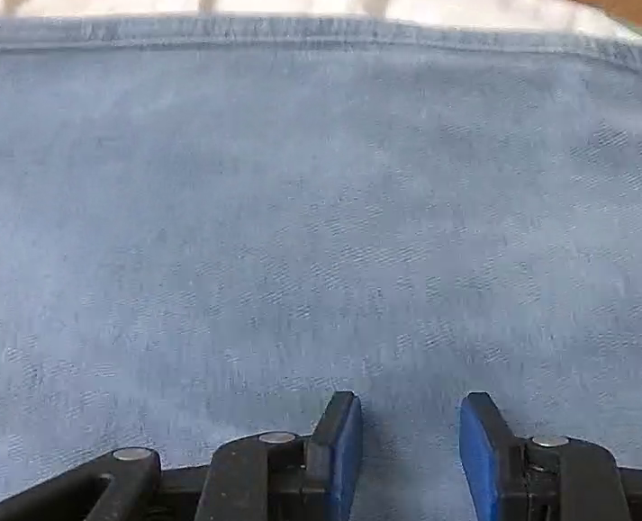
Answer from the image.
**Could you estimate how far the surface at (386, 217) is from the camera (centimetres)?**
17.7 cm.

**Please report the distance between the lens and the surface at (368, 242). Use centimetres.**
17.2 cm.

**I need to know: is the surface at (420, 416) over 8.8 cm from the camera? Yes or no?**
Yes.

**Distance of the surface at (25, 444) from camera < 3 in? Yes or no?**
No.

